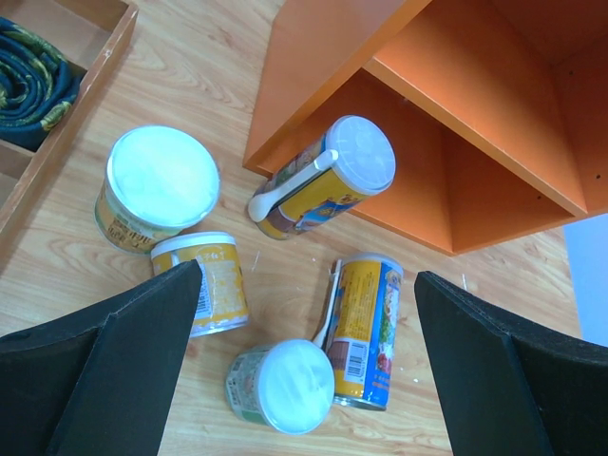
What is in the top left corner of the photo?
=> It is a rolled or folded dark blue and green patterned cloth in a box or tray.
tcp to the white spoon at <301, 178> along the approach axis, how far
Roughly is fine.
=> 15 centimetres
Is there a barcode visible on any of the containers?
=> Yes, there is.
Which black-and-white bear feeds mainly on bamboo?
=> The giant panda
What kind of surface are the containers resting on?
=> A light wood-grain surface
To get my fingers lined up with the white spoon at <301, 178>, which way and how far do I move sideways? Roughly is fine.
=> 1 centimetre left
